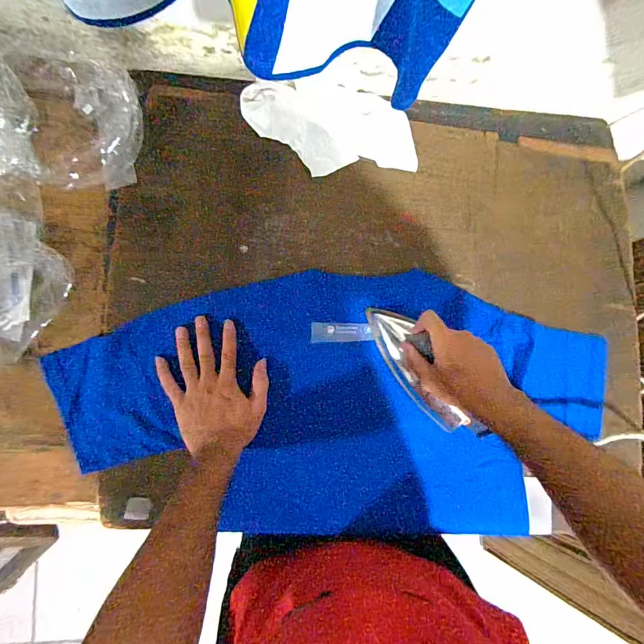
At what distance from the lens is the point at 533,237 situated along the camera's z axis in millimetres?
602

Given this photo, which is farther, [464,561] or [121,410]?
[464,561]

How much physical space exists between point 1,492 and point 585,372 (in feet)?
2.735

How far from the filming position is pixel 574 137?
63.5 centimetres

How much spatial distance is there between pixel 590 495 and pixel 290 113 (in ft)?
1.884

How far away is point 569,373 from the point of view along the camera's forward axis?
23.09 inches

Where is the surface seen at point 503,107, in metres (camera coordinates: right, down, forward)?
(0.303, -0.358, 0.635)

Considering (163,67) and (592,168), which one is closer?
(163,67)

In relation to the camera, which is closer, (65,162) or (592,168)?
(65,162)

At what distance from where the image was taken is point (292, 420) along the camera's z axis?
1.720 ft

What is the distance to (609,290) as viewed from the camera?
598mm

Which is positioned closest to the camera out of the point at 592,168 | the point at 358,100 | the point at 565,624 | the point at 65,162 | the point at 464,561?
the point at 65,162

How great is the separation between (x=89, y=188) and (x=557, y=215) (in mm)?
696

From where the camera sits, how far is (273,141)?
558mm

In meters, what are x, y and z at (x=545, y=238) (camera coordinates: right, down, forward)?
(0.354, -0.132, 0.602)

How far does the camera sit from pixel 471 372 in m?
0.422

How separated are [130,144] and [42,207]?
0.138 m

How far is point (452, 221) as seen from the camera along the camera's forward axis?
58.9cm

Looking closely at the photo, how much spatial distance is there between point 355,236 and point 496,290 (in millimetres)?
235

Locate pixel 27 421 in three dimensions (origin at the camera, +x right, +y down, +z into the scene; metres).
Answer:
(-0.382, 0.129, 0.494)

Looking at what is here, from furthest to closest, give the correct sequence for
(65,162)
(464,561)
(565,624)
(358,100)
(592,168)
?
(464,561), (565,624), (592,168), (358,100), (65,162)

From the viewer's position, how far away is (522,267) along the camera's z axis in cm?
59.5

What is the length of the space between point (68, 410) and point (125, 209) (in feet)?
0.908
